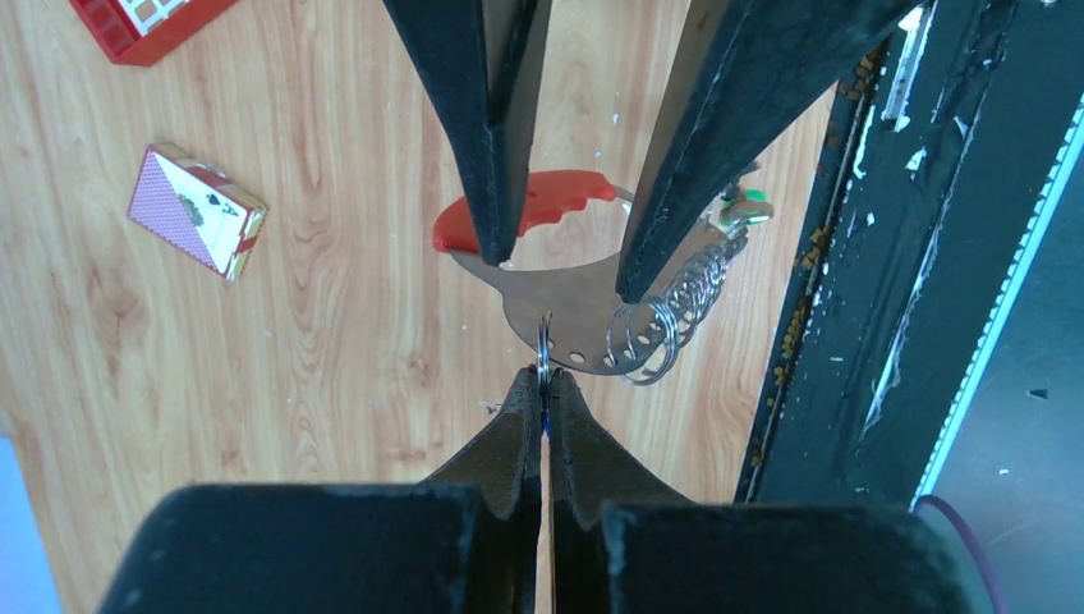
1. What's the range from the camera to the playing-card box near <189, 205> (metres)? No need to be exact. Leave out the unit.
0.42
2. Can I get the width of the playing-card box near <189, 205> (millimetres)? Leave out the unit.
95
